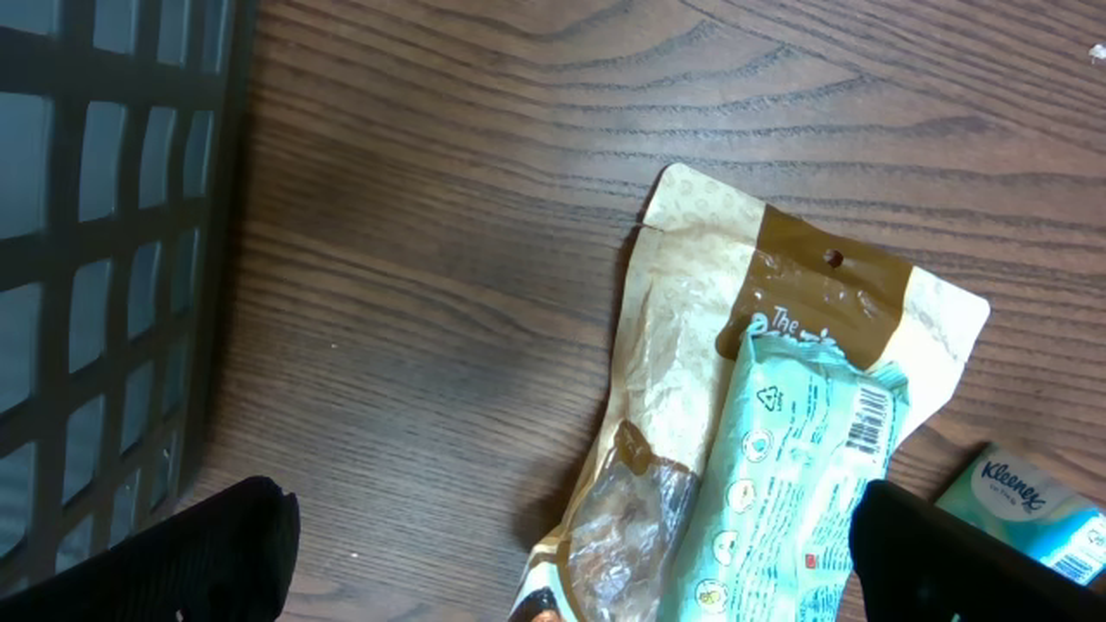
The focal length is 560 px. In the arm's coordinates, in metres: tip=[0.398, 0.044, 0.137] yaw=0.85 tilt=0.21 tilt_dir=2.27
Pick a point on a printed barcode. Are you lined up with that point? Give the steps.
Printed barcode: pixel (873, 403)
Going straight down, the gripper lands at: (543, 307)
Gap right in the picture ≈ 0.127 m
Gap up in the picture ≈ -0.029 m
Picture right, in the arm's axes = (cos(yaw), sin(yaw)) = (cos(0.85), sin(0.85)) = (0.660, 0.751)
Picture up, in the arm's axes = (-sin(yaw), cos(yaw)) = (-0.751, 0.660)
Move = gap right · picture right + gap up · picture up = 0.127 · (0.660, 0.751) + (-0.029) · (-0.751, 0.660) = (0.106, 0.076) m
Target = tip + move = (0.398, 0.044) + (0.106, 0.076) = (0.504, 0.120) m
Length of the move = √(0.106² + 0.076²) = 0.130 m
Lined up (within 0.02 m)? 0.130 ≥ 0.02, so no
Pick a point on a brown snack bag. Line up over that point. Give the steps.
Brown snack bag: pixel (735, 266)
Going straight down, the gripper lands at: (543, 307)
Gap right in the picture ≈ 0.072 m
Gap up in the picture ≈ 0.021 m
Picture right, in the arm's axes = (cos(yaw), sin(yaw)) = (cos(0.85), sin(0.85)) = (0.660, 0.751)
Picture up, in the arm's axes = (-sin(yaw), cos(yaw)) = (-0.751, 0.660)
Move = gap right · picture right + gap up · picture up = 0.072 · (0.660, 0.751) + 0.021 · (-0.751, 0.660) = (0.032, 0.068) m
Target = tip + move = (0.398, 0.044) + (0.032, 0.068) = (0.430, 0.112) m
Length of the move = √(0.032² + 0.068²) = 0.075 m
Lined up already (within 0.02 m)? 0.075 ≥ 0.02, so no
